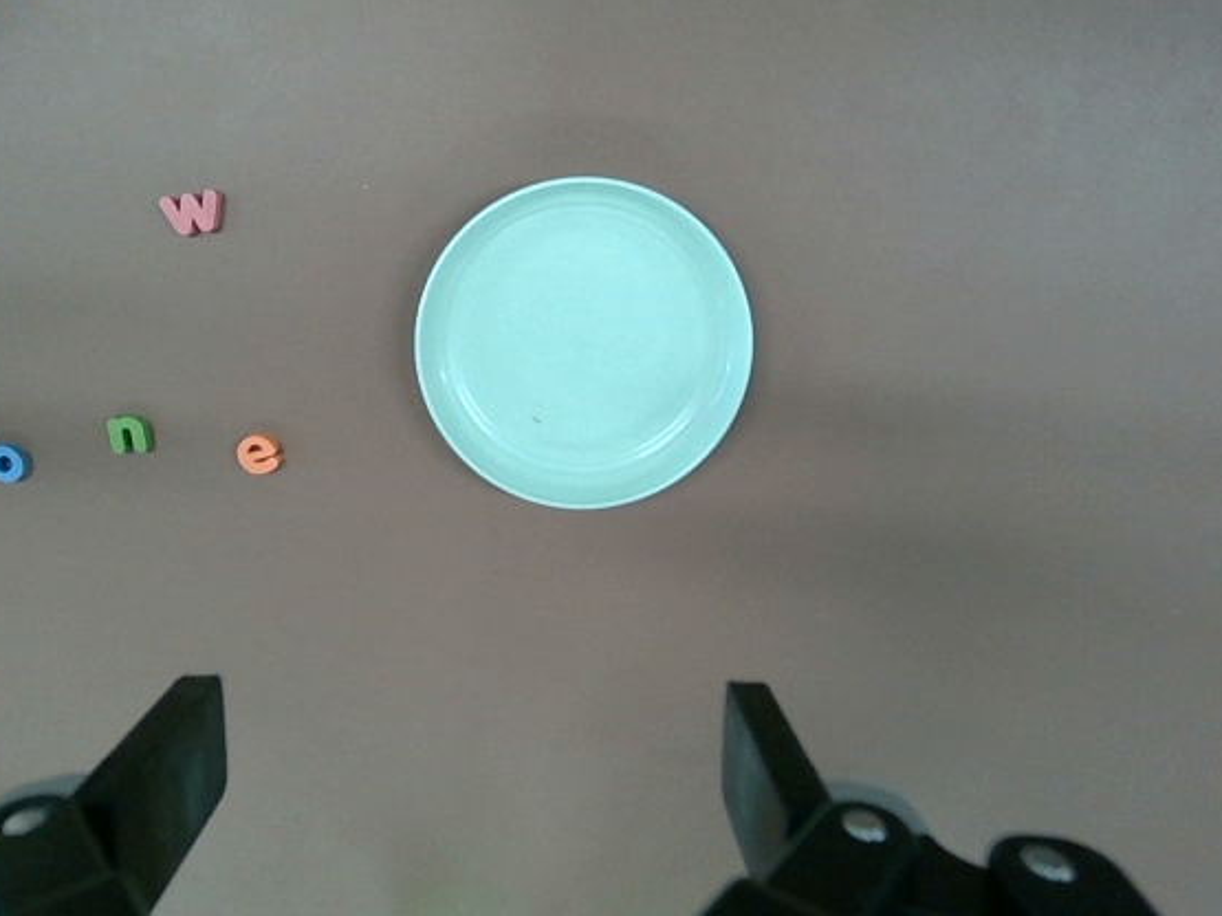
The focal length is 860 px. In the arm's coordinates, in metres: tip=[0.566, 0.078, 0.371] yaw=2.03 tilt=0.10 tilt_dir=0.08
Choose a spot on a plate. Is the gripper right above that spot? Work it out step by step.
Plate: pixel (584, 322)
Where the gripper would land: (536, 362)
Offset right in the image ≈ 0.029 m
Offset up in the image ≈ 0.025 m
Image right, in the arm's axes = (cos(yaw), sin(yaw)) = (cos(2.03), sin(2.03)) = (-0.443, 0.896)
Image up, in the arm's axes = (-sin(yaw), cos(yaw)) = (-0.896, -0.443)
Move = offset right · image right + offset up · image up = 0.029 · (-0.443, 0.896) + 0.025 · (-0.896, -0.443) = (-0.035, 0.015) m
Goal = tip + move = (0.566, 0.078) + (-0.035, 0.015) = (0.531, 0.093) m
Distance to move = √((-0.035)² + 0.015²) = 0.038 m
Lined up (within 0.02 m)? 0.038 ≥ 0.02, so no
